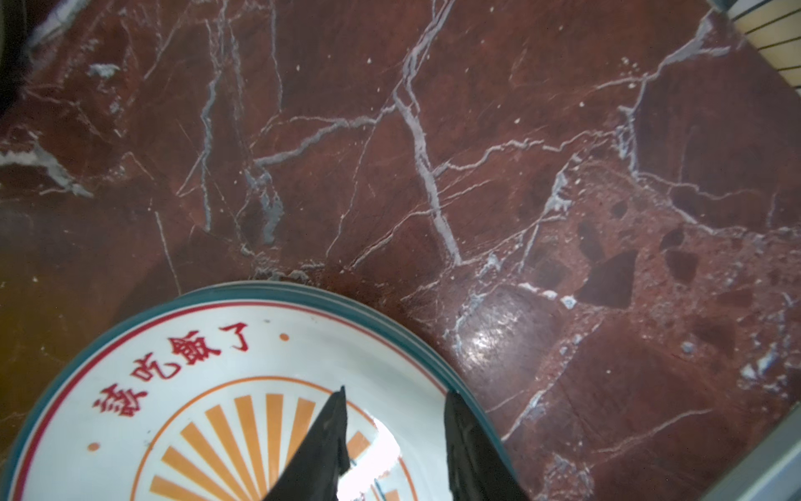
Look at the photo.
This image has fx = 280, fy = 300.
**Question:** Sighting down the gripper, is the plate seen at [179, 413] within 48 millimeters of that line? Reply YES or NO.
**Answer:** NO

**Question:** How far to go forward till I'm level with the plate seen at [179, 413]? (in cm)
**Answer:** 1.5 centimeters

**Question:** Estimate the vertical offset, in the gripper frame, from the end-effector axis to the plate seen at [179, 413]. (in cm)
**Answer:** down 2.5 centimeters

